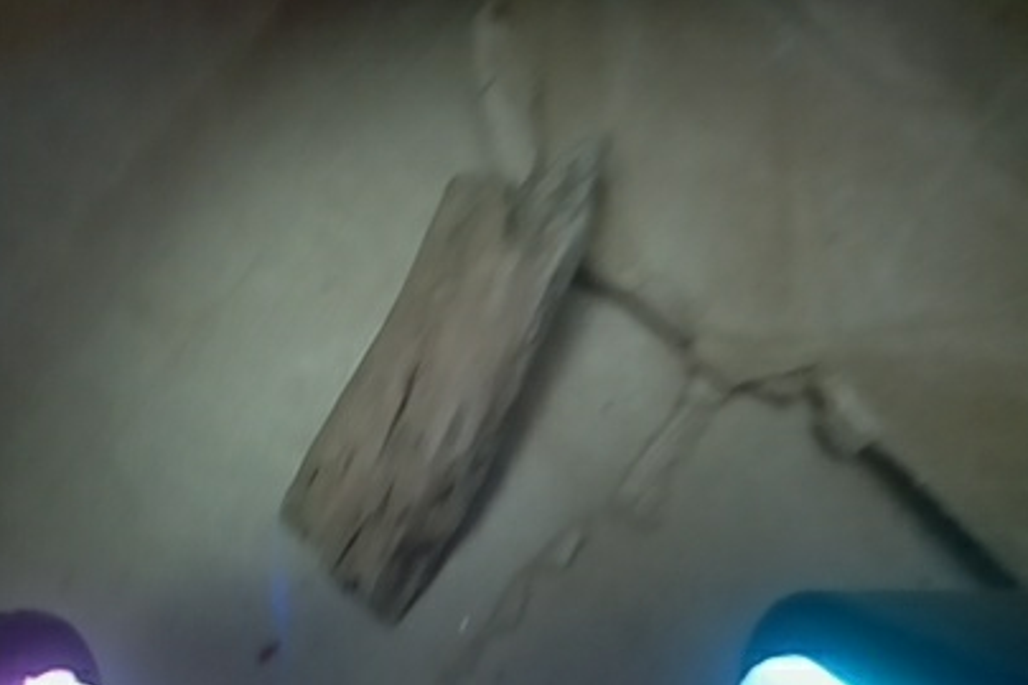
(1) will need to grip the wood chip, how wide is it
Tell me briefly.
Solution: About 0.020 m, judging by the image.
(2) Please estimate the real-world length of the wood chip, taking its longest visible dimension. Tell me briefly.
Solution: Looks like 0.062 m.
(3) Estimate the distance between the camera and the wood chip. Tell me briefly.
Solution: About 0.105 m.
